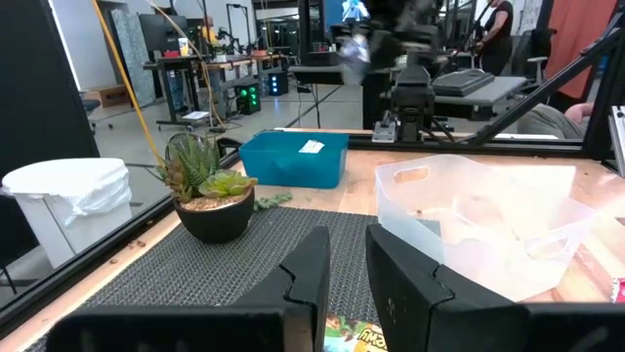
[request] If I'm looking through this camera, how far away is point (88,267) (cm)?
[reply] 36.4 centimeters
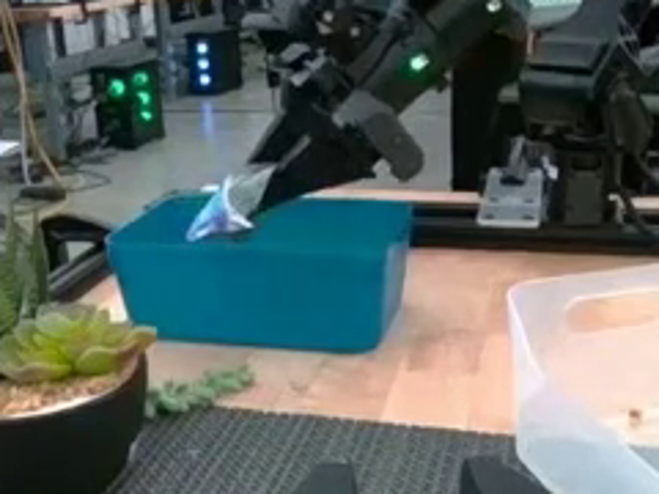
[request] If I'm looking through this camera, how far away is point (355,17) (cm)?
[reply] 56.9 centimeters
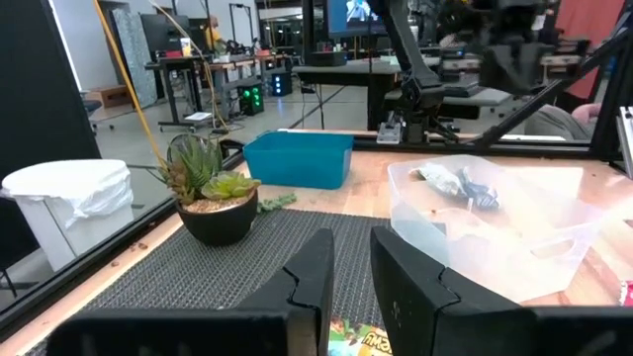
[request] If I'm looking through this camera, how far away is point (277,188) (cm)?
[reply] 56.3 centimeters
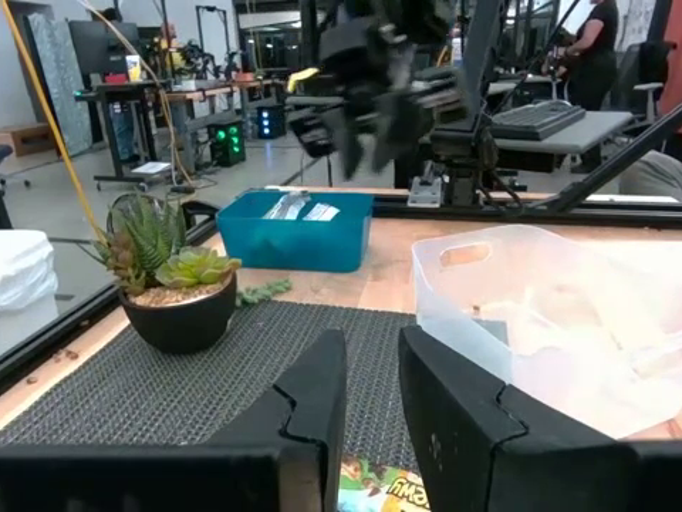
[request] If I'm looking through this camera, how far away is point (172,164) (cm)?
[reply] 433.7 centimeters
